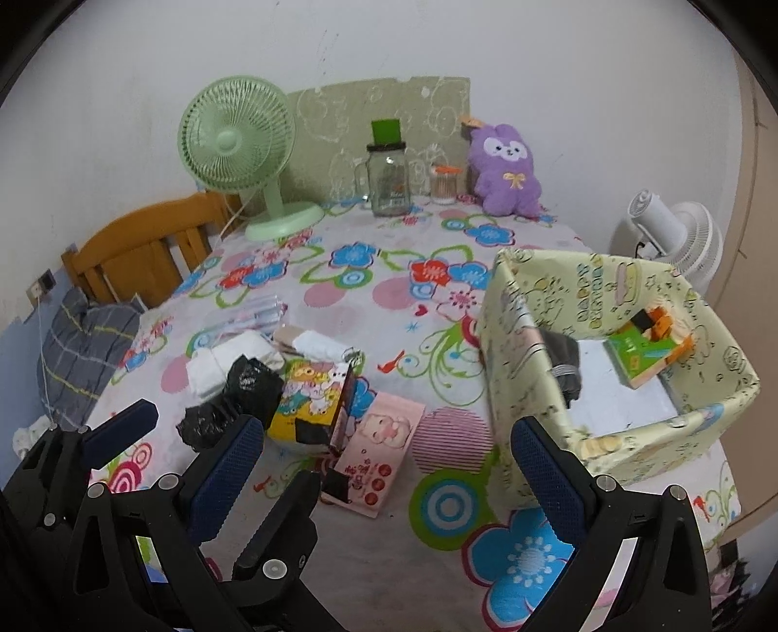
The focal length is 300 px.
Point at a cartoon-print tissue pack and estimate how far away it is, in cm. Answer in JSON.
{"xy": [311, 415], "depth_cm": 20.1}
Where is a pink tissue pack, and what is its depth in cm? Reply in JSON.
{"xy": [371, 459], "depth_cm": 18.8}
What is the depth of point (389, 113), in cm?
50.9
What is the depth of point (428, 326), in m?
0.296
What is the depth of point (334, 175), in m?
0.608
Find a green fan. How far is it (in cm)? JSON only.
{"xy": [236, 132], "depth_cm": 34.3}
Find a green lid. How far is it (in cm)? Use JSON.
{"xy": [384, 128], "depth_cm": 43.2}
